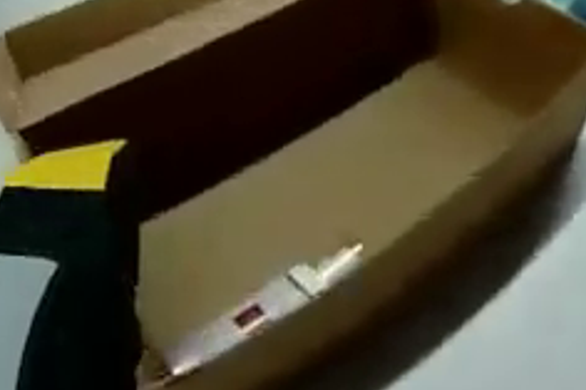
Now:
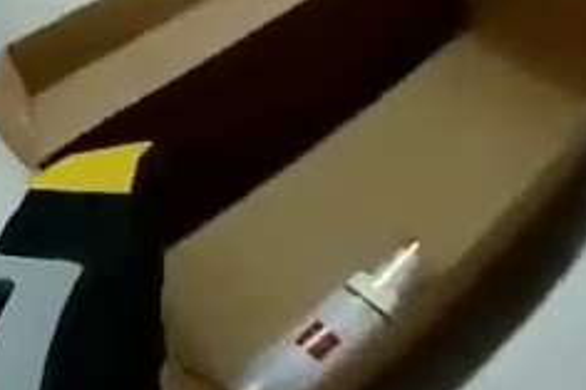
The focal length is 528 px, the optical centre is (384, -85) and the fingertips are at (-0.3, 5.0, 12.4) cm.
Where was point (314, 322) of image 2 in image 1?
[253, 305]
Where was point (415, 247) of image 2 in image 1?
[358, 248]
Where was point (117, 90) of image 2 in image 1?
[102, 79]
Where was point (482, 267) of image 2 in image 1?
[410, 273]
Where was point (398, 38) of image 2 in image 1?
[366, 57]
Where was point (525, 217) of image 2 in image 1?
[460, 228]
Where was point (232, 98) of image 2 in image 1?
[202, 96]
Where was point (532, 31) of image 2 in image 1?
[495, 59]
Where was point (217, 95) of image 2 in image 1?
[191, 96]
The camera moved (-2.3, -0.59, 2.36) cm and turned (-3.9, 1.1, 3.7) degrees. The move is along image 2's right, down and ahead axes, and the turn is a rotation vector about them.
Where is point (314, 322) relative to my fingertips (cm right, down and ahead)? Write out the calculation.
Same point in image 1: (253, 305)
Lens distortion: large, but it has little effect on this depth
Corrected for the turn = (253, 305) rotated by (3.9, -1.1, -3.7) degrees = (272, 261)
Shift in y = 261 - 322 = -61 px
Pixels from centre = 261 - (-85) = 346 px
Depth = (focal length * move down - pixels from centre * move ahead) / shift = (528 * (-0.59) - 346 * 2.36) / (-61) = (-311.52 - 816.56) / (-61) = -1128.08 / (-61) = 18.5 cm
Right of the camera ≈ -3.2 cm
Down from the camera ≈ 18.5 cm
Offset = (right, down, depth) - fingertips = (-3.2, 18.5, 18.5) - (-0.3, 5.0, 12.4) = (-2.9, 13.5, 6.1) cm
Between the fingers? no
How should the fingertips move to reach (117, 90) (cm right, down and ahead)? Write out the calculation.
Same point in image 1: (102, 79)
Lens distortion: too large to triangulate
Depth ≈ 24.3 cm
Right of the camera ≈ -14.2 cm
Down from the camera ≈ 9.3 cm
Offset = (right, down, depth) - fingertips = (-14.2, 9.3, 24.3) - (-0.3, 5.0, 12.4) = (-13.9, 4.3, 11.9) cm
Between the fingers? no
